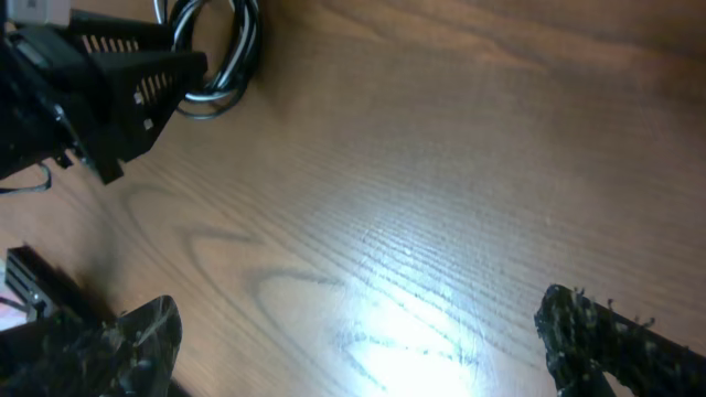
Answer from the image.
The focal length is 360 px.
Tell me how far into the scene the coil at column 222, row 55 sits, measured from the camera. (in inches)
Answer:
12.6 inches.
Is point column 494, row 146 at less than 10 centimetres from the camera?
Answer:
No.
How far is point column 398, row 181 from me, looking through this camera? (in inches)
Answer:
9.8 inches.
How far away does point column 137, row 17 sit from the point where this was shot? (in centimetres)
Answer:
37.7 centimetres.
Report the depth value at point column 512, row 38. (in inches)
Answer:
8.3 inches.
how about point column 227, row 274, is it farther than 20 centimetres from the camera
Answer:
Yes.
